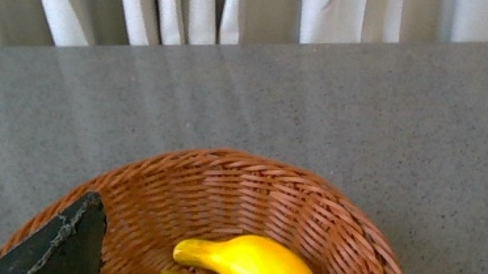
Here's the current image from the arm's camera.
**Question:** Looking at the image, is the wicker basket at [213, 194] situated on the gripper's left or right?
**Answer:** left

**Question:** How far should the end effector advance along its axis to be level with the wicker basket? [centimetres]
**Answer:** 20.9

